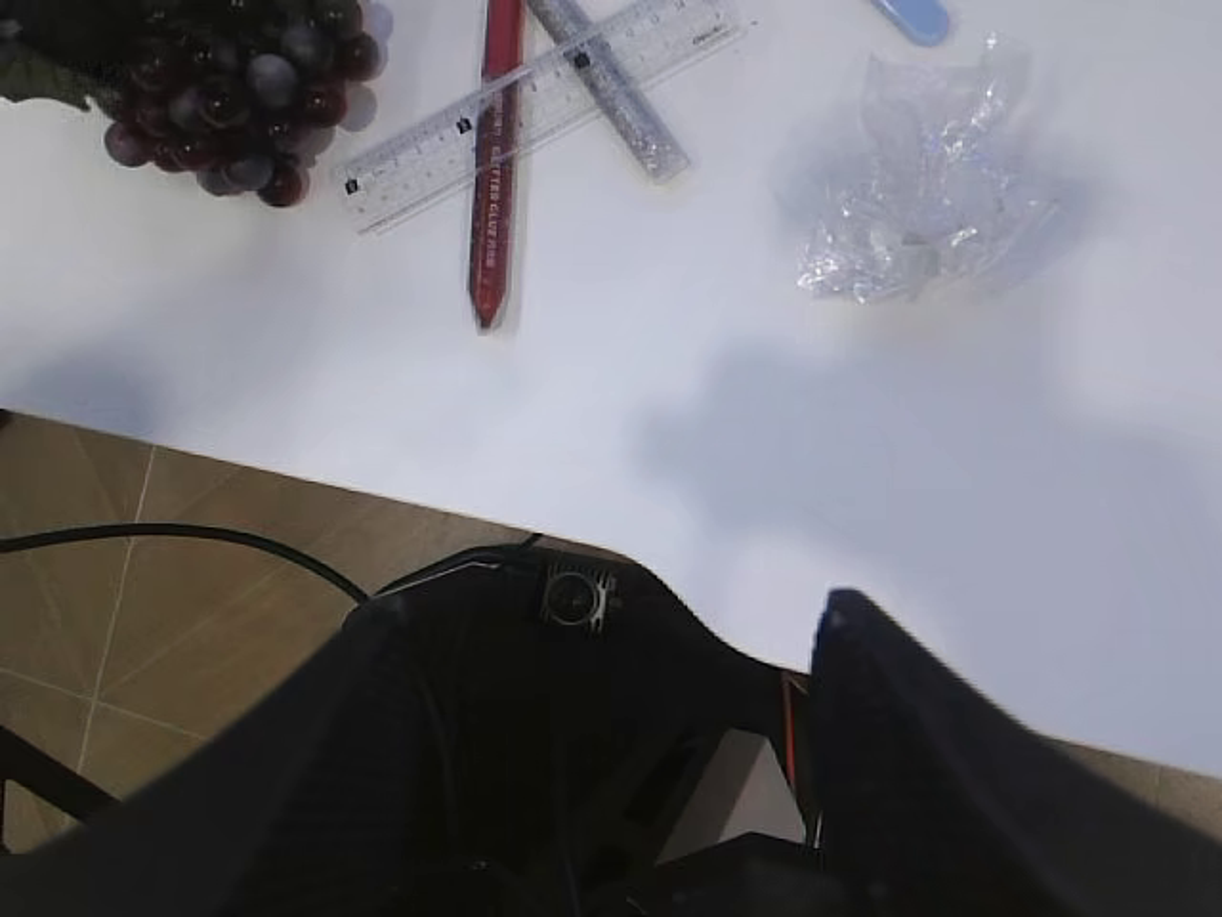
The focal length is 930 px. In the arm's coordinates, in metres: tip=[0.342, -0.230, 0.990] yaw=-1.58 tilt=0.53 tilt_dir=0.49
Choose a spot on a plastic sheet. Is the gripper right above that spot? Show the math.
Plastic sheet: pixel (927, 182)
Where the gripper would land: (756, 512)
Offset right in the picture ≈ 0.055 m
Offset up in the picture ≈ 0.104 m
Picture right, in the arm's axes = (cos(yaw), sin(yaw)) = (cos(-1.58), sin(-1.58)) = (-0.009, -1.000)
Picture up, in the arm's axes = (-sin(yaw), cos(yaw)) = (1.000, -0.009)
Move = offset right · picture right + offset up · picture up = 0.055 · (-0.009, -1.000) + 0.104 · (1.000, -0.009) = (0.104, -0.056) m
New position = tip + move = (0.342, -0.230) + (0.104, -0.056) = (0.446, -0.286) m
Distance to move = √(0.104² + (-0.056)²) = 0.118 m
Lined up (within 0.02 m)? 0.118 ≥ 0.02, so no
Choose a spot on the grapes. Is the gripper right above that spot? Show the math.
Grapes: pixel (231, 98)
Where the gripper would land: (756, 512)
Offset right in the picture ≈ -0.182 m
Offset up in the picture ≈ 0.148 m
Picture right, in the arm's axes = (cos(yaw), sin(yaw)) = (cos(-1.58), sin(-1.58)) = (-0.009, -1.000)
Picture up, in the arm's axes = (-sin(yaw), cos(yaw)) = (1.000, -0.009)
Move = offset right · picture right + offset up · picture up = -0.182 · (-0.009, -1.000) + 0.148 · (1.000, -0.009) = (0.150, 0.181) m
New position = tip + move = (0.342, -0.230) + (0.150, 0.181) = (0.492, -0.049) m
Distance to move = √(0.150² + 0.181²) = 0.235 m
Lined up (within 0.02 m)? 0.235 ≥ 0.02, so no
